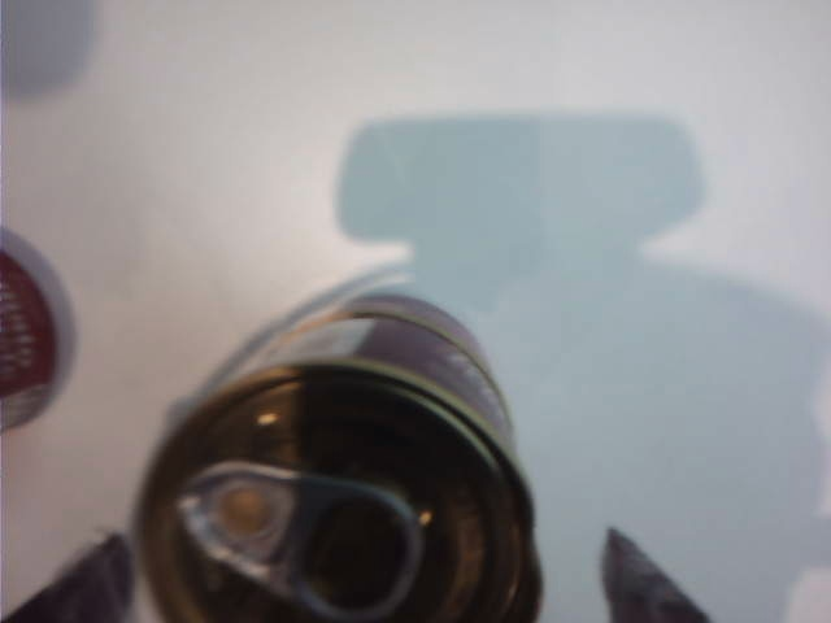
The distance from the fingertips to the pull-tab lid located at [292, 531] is 1.9 centimetres.
